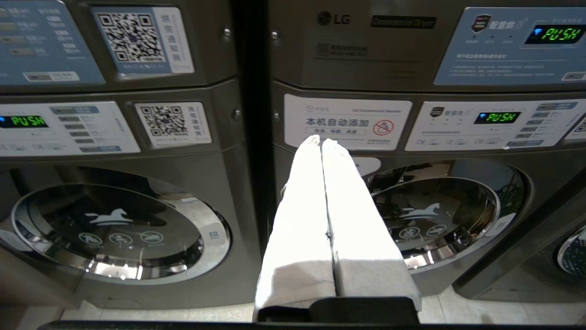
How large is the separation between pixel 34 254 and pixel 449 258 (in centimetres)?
111.3

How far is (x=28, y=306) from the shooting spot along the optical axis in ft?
3.553

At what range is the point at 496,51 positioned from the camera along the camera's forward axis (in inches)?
15.17

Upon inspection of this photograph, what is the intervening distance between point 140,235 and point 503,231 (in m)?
0.946

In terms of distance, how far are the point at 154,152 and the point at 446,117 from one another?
478 mm

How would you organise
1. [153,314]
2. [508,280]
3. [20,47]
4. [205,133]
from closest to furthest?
1. [20,47]
2. [205,133]
3. [508,280]
4. [153,314]

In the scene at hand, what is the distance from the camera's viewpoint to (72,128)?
44.9 centimetres

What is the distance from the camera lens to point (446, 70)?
15.91 inches

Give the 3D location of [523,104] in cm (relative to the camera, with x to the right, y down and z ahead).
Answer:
(35.2, -9.6, 45.9)

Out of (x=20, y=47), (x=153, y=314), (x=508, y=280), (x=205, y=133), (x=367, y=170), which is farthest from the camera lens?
(x=153, y=314)

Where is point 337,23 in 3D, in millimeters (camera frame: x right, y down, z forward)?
(51, -171, 357)

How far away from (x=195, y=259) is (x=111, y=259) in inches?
9.10

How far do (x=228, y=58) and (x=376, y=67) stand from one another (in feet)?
0.663

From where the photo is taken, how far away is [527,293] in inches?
43.58

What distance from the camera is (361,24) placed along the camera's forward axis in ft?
1.174

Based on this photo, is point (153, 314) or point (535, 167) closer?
point (535, 167)

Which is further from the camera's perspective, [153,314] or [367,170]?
[153,314]

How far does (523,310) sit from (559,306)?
14.8 centimetres

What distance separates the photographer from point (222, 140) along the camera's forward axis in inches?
20.18

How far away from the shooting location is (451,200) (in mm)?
685

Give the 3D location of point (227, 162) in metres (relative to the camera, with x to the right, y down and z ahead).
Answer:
(-0.124, -0.009, 0.557)

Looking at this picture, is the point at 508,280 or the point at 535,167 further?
the point at 508,280

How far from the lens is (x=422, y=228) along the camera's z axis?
763mm
